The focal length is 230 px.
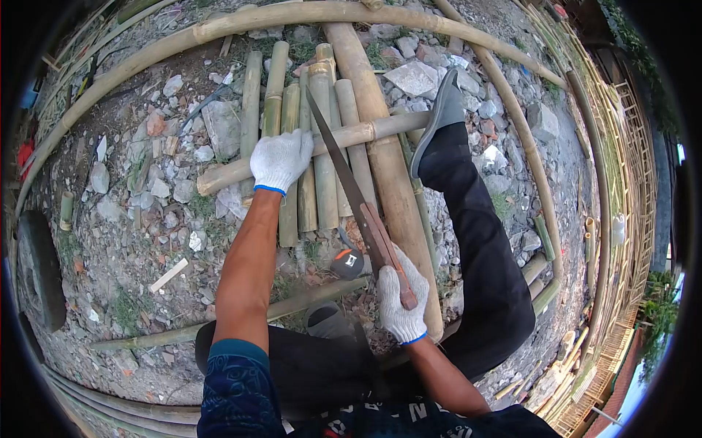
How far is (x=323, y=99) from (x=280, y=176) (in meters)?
0.211

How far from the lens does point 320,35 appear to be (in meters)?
0.515

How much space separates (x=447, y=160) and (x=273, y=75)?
0.451m

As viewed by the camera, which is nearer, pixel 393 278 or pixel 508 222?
pixel 393 278

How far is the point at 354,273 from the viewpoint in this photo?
1.747 ft

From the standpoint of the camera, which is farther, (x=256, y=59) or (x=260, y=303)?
(x=256, y=59)

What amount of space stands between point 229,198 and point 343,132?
0.298m

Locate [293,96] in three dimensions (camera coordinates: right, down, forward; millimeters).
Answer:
(-126, -277, 460)

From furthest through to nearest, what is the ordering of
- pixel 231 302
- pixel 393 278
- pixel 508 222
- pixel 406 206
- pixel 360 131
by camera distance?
pixel 508 222, pixel 406 206, pixel 360 131, pixel 393 278, pixel 231 302

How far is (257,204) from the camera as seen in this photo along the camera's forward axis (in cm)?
35.7

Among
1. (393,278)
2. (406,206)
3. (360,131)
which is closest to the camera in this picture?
(393,278)

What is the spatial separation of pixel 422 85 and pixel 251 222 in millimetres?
601

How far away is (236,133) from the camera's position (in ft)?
1.575

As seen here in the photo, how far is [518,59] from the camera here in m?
0.614

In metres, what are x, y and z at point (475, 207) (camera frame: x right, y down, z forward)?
(0.242, -0.016, 0.376)

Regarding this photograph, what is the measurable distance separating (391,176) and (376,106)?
171 millimetres

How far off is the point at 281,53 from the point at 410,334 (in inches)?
26.80

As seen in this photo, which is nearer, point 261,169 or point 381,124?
point 261,169

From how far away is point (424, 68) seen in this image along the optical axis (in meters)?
0.573

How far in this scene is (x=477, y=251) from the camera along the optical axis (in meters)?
0.367

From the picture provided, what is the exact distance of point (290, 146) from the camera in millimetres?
386

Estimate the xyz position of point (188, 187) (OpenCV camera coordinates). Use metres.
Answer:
(-0.407, -0.072, 0.465)

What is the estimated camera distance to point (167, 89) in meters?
0.418
